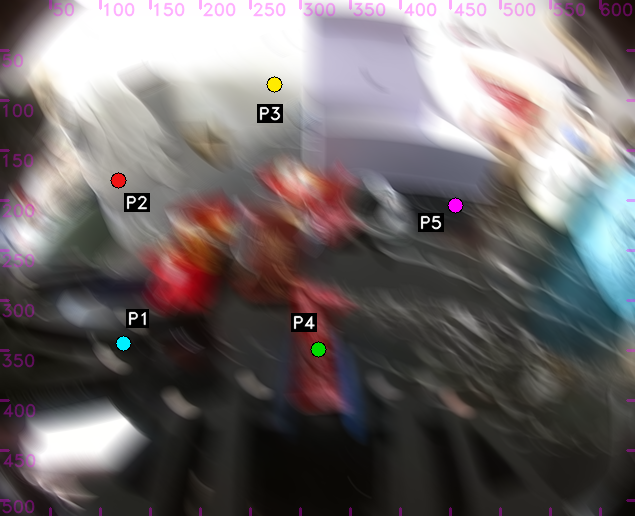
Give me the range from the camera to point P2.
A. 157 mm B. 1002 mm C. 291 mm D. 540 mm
D
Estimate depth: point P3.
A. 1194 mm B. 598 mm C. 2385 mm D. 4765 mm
B
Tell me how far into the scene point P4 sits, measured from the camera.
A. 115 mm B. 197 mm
A
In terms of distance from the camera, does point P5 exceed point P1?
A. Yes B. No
A
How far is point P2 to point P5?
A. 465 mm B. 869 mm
B
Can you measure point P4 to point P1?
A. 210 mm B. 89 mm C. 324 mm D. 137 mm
B
